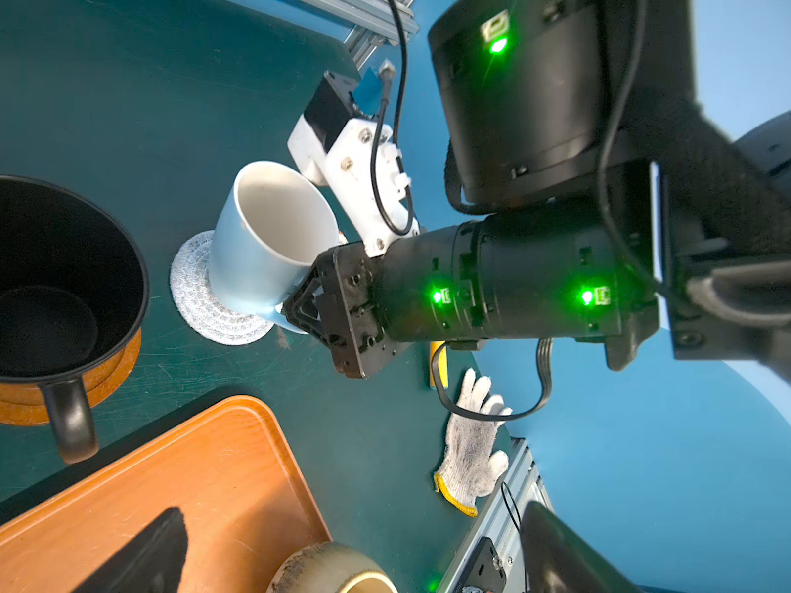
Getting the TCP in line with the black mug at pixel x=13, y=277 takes 20.6 centimeters left and 2.1 centimeters up.
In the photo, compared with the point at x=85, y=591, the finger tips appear higher.
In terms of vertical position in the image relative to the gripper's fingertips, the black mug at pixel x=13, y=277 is further up.
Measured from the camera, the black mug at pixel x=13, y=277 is 20.3 centimeters away.
